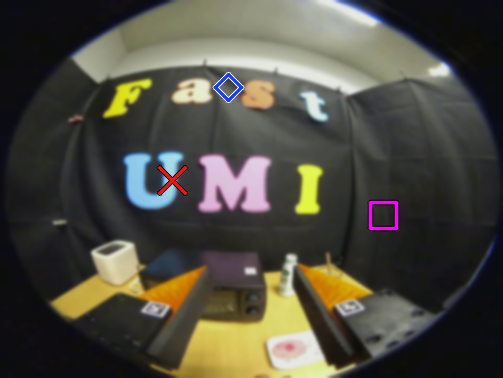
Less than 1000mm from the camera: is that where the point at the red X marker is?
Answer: yes
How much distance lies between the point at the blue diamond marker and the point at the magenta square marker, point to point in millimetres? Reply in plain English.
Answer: ~1312mm
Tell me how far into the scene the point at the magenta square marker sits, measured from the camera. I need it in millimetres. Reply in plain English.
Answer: That's 811mm.
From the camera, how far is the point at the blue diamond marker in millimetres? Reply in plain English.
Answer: It's 887mm away.
